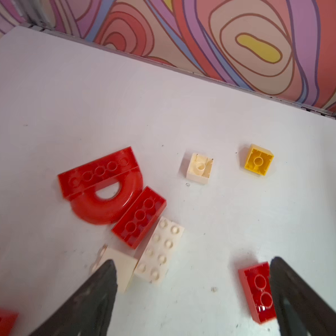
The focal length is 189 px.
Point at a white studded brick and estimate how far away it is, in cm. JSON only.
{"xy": [160, 254], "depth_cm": 21.1}
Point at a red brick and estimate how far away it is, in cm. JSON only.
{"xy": [138, 216], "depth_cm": 23.0}
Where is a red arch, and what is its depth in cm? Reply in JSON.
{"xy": [100, 208], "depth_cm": 23.5}
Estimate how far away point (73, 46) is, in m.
0.389
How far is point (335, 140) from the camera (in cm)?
33.0
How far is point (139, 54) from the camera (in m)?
0.460
